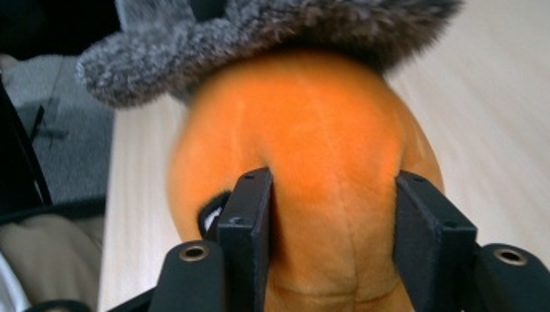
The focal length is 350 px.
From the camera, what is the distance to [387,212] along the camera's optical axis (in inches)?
3.43

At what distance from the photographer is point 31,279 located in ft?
0.903

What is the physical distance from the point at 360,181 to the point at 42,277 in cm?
29.3

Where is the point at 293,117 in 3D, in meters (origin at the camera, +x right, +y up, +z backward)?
(0.006, 0.011, -0.103)

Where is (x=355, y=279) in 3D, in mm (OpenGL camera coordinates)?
(20, -30, -82)

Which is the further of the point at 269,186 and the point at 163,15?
the point at 163,15

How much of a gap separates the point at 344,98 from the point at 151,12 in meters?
0.088

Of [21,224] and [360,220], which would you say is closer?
[360,220]

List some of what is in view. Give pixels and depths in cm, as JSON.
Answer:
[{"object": "round orange plush pumpkin", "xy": [309, 160], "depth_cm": 8.6}]

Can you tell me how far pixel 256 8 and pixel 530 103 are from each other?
30.9cm

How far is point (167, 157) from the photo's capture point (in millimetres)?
267

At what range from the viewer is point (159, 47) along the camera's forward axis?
13.3 centimetres

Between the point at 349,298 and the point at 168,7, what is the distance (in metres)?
0.121

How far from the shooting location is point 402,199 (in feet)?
0.280

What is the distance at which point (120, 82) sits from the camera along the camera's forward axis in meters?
0.137

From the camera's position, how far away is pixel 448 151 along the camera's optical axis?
26.8 cm

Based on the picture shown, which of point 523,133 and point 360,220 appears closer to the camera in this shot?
point 360,220

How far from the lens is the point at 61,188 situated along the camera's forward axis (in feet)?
3.560
